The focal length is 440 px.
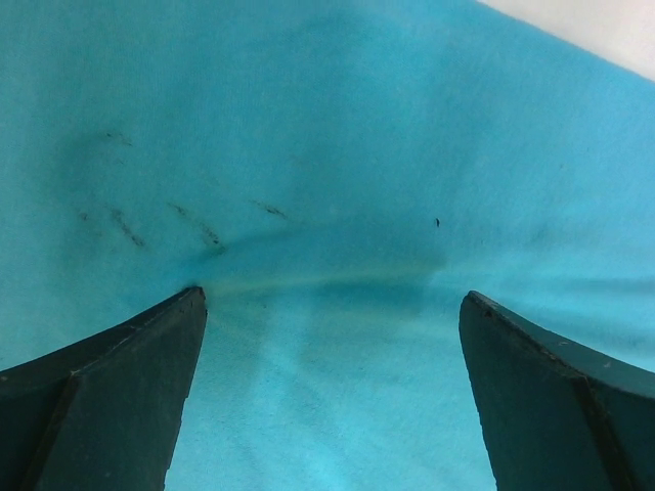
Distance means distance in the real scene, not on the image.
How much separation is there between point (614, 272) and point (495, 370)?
4.12 inches

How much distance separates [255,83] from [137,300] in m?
0.081

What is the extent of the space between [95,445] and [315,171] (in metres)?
0.099

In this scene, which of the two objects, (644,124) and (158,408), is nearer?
(158,408)

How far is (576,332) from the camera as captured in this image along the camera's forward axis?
18.8 cm

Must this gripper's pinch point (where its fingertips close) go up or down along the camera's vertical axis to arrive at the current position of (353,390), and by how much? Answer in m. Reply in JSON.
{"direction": "down", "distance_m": 0.037}

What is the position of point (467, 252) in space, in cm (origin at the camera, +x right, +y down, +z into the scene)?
(5.3, 0.2, 16.7)

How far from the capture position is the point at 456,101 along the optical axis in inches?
5.98

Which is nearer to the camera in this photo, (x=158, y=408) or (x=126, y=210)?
(x=158, y=408)

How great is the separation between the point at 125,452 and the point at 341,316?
0.087m

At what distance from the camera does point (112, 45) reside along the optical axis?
0.127 meters

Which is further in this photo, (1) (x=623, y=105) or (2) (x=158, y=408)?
(1) (x=623, y=105)

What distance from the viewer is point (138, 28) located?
0.417 ft

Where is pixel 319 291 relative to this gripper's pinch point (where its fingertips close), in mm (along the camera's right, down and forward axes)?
(-3, -3, 10)

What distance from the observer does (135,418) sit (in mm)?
99

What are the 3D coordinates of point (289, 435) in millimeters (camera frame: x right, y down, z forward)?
(-15, 74, 173)

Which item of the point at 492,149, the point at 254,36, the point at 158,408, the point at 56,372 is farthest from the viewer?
the point at 492,149

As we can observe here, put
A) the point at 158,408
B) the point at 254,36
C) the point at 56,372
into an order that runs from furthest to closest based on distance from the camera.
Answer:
1. the point at 254,36
2. the point at 158,408
3. the point at 56,372

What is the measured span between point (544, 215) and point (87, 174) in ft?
0.531

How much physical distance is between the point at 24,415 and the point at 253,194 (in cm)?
9.4

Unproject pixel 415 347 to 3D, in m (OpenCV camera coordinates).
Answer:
(0.034, 0.040, 0.174)

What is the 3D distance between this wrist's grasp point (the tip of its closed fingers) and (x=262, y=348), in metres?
0.032

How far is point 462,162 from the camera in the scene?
158 millimetres

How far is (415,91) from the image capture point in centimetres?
14.8

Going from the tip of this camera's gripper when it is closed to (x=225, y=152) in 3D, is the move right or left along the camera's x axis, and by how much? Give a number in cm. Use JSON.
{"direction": "left", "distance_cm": 3.2}

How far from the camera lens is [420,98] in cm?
14.9

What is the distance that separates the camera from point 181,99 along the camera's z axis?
0.441ft
